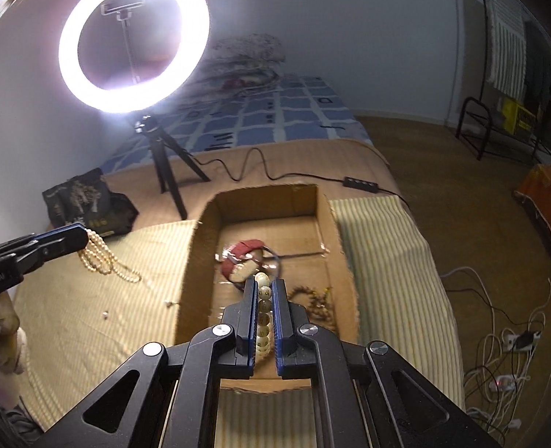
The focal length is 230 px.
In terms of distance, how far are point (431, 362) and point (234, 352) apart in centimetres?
27.0

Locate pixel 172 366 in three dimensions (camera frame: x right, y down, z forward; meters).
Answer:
(-0.034, 0.047, 0.058)

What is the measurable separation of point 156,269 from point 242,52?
97.3 cm

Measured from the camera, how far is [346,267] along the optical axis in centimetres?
22.5

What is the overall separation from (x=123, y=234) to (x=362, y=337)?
0.455 metres

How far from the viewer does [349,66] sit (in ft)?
3.987

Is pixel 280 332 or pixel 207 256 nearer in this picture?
pixel 280 332

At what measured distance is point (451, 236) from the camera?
69.4 centimetres

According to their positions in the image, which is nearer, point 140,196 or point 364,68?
point 140,196

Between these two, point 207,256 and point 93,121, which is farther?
point 93,121

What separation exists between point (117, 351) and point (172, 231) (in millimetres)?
229

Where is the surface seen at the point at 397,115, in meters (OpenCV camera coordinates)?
(0.969, -0.850, 1.436)

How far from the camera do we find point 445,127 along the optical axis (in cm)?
138.4

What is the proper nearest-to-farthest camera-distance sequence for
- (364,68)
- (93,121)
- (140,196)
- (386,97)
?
1. (140,196)
2. (93,121)
3. (364,68)
4. (386,97)

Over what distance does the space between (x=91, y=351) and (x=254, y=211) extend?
357 millimetres

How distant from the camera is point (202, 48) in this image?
24.4cm

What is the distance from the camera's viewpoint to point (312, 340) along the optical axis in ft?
0.235

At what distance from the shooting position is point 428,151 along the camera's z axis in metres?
1.118

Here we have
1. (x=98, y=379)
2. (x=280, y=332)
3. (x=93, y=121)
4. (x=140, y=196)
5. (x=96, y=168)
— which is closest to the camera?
(x=280, y=332)

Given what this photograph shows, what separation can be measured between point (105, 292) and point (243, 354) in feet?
1.201

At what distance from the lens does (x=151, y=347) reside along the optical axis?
0.060 m

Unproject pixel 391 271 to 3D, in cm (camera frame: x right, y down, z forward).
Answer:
(16.0, 6.5, 27.8)

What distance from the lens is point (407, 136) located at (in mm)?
1246
